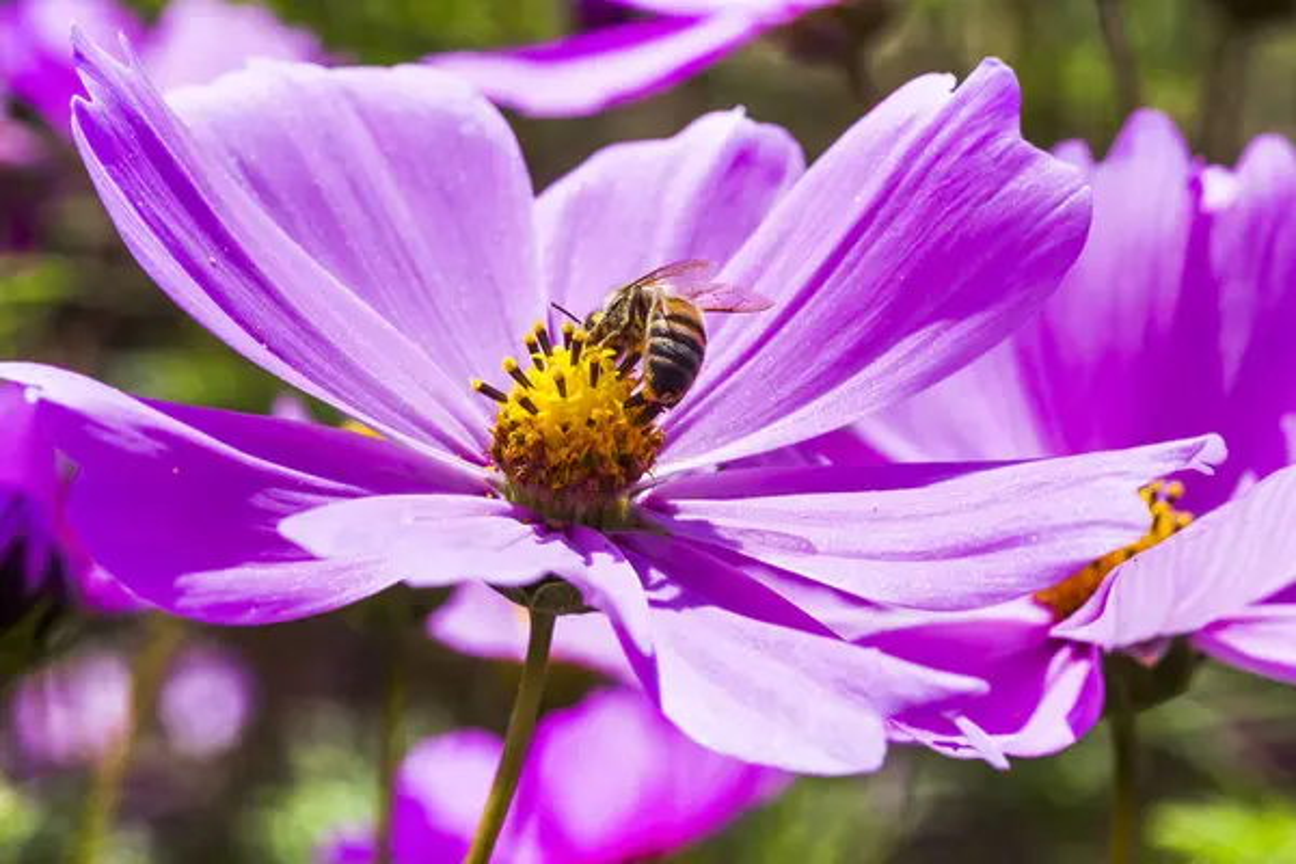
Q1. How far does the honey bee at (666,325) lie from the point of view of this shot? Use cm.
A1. 21.5 cm

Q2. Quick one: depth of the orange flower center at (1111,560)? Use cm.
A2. 23.2 cm

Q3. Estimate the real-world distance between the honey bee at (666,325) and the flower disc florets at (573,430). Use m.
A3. 0.010 m

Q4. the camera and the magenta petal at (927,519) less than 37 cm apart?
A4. Yes

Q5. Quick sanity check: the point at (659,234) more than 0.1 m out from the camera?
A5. Yes

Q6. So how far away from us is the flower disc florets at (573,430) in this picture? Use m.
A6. 0.213 m

